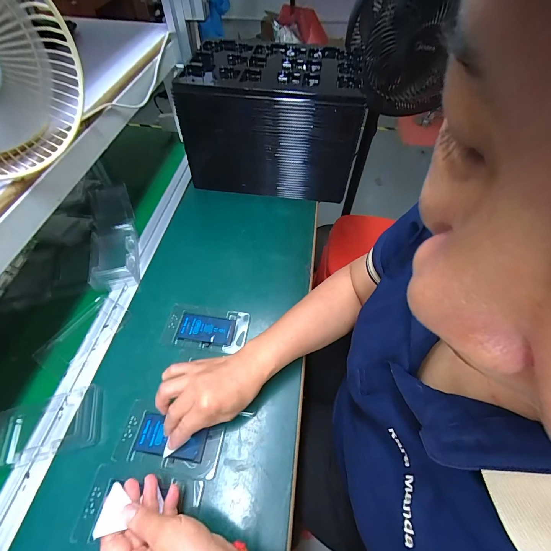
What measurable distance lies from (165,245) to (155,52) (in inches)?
14.62

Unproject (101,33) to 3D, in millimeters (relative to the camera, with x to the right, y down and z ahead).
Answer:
(-383, -533, 656)

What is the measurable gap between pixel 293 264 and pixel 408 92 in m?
0.577

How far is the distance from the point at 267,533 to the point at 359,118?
61.1 cm

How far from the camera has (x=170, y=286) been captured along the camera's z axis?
1.683ft

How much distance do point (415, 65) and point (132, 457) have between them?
93.4 cm

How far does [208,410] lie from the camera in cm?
33.3

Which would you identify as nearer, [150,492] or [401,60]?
[150,492]

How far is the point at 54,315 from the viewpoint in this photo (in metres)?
0.502

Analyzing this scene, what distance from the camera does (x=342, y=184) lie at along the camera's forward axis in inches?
24.70

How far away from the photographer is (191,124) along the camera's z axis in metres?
0.551

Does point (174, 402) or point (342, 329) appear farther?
point (342, 329)

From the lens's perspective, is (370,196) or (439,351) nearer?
(439,351)

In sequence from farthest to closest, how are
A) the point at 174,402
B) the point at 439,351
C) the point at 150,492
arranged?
the point at 174,402
the point at 150,492
the point at 439,351

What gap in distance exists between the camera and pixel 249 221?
61.7cm

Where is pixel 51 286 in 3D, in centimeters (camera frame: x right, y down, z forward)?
(-39.1, 1.8, 52.0)

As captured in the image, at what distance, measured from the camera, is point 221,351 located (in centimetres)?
45.0

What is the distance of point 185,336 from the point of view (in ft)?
1.514

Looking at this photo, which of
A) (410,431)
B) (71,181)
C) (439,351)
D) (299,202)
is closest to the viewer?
(410,431)

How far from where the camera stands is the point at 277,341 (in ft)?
1.296

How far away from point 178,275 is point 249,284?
12.7 centimetres

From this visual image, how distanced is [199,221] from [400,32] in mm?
621

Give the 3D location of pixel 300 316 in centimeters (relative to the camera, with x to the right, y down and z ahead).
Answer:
(3.6, 5.7, 42.0)
